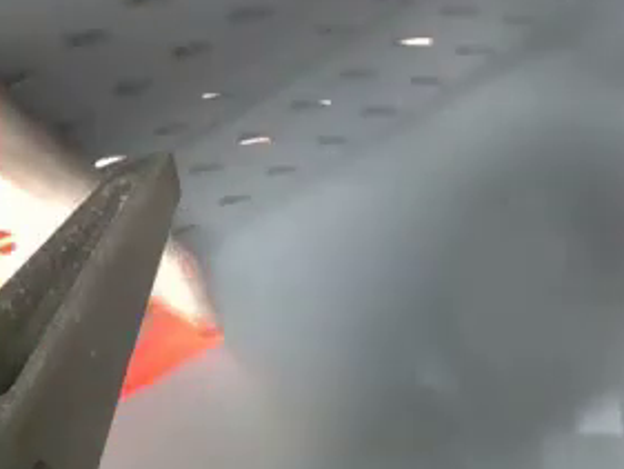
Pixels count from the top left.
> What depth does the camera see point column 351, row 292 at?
Roughly 294 mm from the viewpoint.
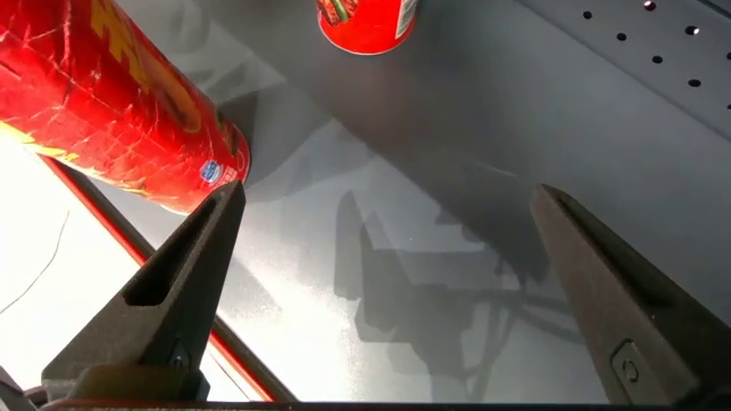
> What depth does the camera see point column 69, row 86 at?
Roughly 103 mm from the viewpoint.
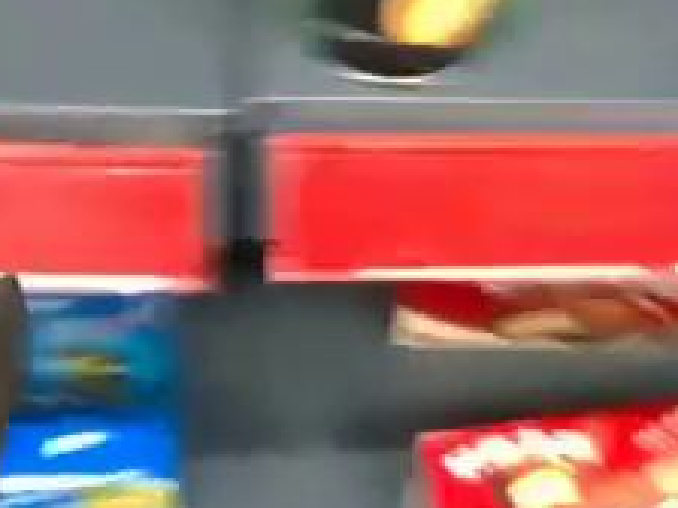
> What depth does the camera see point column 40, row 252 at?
Roughly 258 mm from the viewpoint.
